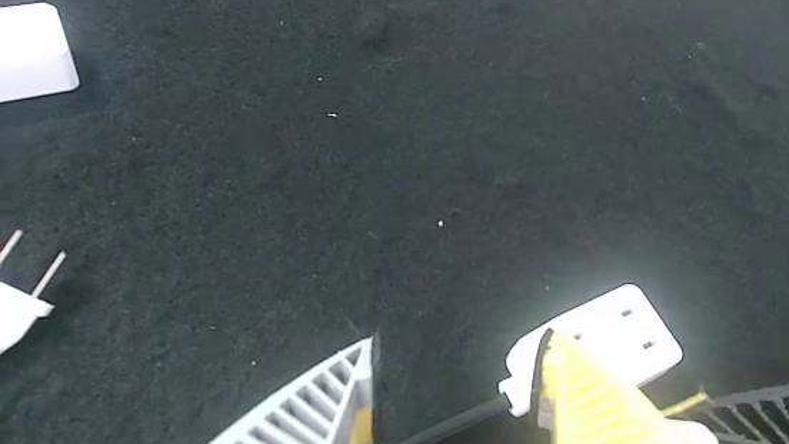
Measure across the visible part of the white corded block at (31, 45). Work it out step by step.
Real size ≈ 3.4 cm
Edges: (25, 5), (40, 95)
Size in the image = sqrt((40 - 25)^2 + (95 - 5)^2) = 91 px
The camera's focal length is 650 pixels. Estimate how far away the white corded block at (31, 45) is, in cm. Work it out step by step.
Distance = focal length * real size / size in the image = 650 * 3.4 / 91 = 24.3 cm
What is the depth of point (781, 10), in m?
0.346
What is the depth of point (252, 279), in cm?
21.3
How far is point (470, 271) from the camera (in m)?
0.229
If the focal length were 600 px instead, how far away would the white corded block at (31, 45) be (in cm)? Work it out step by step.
Distance = focal length * real size / size in the image = 600 * 3.4 / 91 = 22.4 cm
